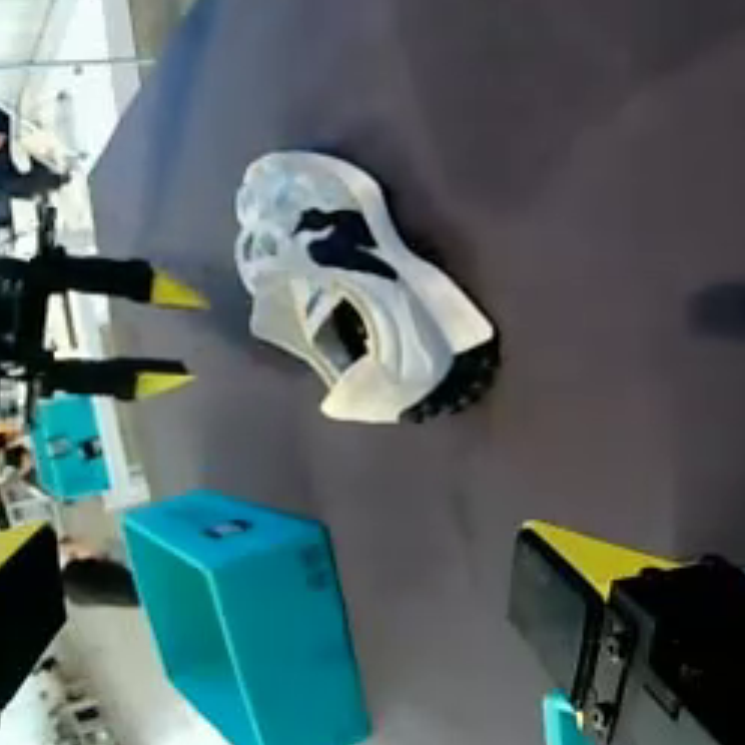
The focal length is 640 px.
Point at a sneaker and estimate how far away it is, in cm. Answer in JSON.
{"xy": [355, 283], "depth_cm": 42.9}
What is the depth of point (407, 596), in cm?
54.4
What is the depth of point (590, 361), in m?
0.359
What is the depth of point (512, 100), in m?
0.380
